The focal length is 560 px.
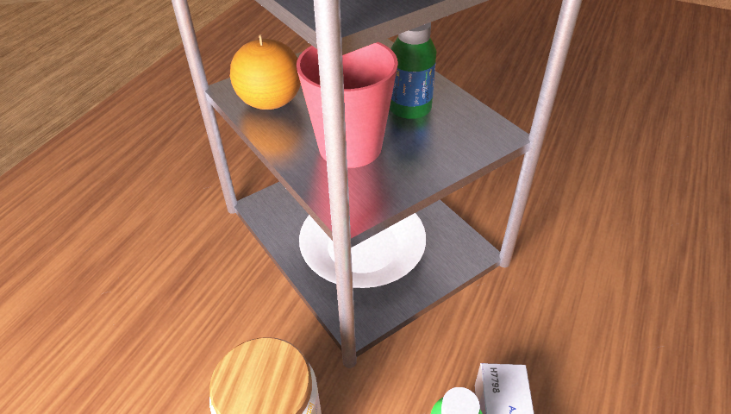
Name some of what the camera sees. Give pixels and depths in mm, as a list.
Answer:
- cup (359, 102): 457 mm
- bottle (414, 73): 534 mm

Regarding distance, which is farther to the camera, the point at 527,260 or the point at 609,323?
the point at 527,260

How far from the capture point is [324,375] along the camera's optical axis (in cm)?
58.3

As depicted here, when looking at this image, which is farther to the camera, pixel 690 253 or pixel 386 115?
pixel 690 253

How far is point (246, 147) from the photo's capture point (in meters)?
0.841

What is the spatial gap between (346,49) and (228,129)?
1.868 feet

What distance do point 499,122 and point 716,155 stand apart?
45.0 centimetres

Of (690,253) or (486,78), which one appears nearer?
(690,253)

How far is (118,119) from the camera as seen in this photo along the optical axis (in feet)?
2.933

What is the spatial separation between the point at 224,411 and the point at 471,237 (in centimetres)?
37.6

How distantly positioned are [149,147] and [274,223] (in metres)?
0.267

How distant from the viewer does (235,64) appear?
547 millimetres

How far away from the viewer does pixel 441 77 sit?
62.4cm

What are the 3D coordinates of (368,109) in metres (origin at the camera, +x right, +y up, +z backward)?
(0.002, 0.080, -0.468)

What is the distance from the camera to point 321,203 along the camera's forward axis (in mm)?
488

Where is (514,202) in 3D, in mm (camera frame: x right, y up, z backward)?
(160, 5, -606)

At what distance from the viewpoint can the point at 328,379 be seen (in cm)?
58.0

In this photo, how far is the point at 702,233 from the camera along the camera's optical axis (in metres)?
0.713
